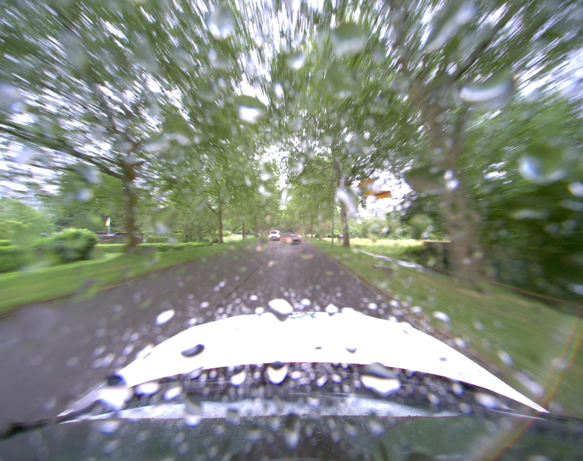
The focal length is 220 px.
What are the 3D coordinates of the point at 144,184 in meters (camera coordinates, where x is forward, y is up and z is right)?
(16.98, 3.46, -11.72)

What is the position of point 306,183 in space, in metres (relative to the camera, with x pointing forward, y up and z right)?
(26.58, 5.46, 1.29)

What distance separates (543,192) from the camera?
8.08 meters

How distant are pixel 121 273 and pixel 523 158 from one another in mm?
13723

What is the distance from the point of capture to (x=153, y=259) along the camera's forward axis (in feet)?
35.9

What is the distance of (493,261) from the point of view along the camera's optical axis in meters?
12.5

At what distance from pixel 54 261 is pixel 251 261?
59.5ft

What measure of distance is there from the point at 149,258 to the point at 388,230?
18531 mm

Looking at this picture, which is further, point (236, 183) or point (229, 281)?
point (236, 183)

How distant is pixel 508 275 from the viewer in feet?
37.5

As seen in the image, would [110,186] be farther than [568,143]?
Yes

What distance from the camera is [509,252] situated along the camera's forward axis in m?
11.6

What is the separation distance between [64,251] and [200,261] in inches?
640

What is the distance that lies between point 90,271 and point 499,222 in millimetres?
15949

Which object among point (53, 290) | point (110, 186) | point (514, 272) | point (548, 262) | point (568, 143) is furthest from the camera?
point (110, 186)

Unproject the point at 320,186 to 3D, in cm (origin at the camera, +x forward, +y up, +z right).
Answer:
(2641, 516, 300)

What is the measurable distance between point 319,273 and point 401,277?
2.71 m

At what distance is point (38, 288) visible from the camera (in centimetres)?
543

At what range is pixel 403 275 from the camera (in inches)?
263

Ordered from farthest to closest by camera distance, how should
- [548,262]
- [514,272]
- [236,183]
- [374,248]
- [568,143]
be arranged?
[374,248]
[236,183]
[514,272]
[548,262]
[568,143]

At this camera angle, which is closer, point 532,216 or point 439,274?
point 439,274

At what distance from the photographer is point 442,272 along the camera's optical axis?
7.60 metres

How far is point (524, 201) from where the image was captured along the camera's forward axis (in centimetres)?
800
